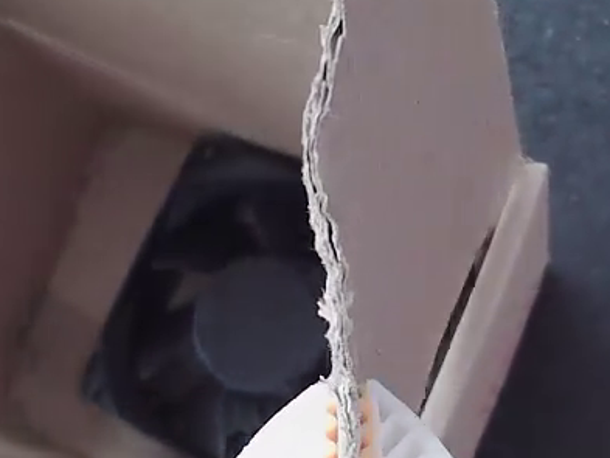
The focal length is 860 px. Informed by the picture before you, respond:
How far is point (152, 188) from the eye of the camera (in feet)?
0.998

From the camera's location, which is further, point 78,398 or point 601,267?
point 78,398

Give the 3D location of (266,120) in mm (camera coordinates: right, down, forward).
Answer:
(-11, -31, 240)

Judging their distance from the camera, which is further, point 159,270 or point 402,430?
point 159,270

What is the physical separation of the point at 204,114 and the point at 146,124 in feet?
0.167

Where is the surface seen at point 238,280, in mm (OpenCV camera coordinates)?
(-20, 15, 253)

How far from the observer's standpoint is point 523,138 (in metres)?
0.272

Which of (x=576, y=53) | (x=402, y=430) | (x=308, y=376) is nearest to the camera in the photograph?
(x=402, y=430)

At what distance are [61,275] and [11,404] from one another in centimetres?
5.3

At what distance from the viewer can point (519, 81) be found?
0.276 metres

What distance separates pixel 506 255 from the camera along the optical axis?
0.179 meters

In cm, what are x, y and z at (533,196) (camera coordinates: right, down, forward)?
(5.0, -0.7, 18.3)

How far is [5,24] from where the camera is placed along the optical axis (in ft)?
0.780

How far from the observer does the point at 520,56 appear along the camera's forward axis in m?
0.278

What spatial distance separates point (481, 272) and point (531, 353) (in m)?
0.091

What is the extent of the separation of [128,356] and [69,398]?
0.055 m

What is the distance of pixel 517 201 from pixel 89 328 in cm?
17.7

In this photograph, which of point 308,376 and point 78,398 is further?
point 78,398

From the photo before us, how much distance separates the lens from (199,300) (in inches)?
10.04

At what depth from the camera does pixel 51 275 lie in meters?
0.309

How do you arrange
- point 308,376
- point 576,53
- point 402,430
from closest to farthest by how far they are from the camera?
point 402,430, point 308,376, point 576,53

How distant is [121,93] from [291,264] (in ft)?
0.266

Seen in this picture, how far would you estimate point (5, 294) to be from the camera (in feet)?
0.937
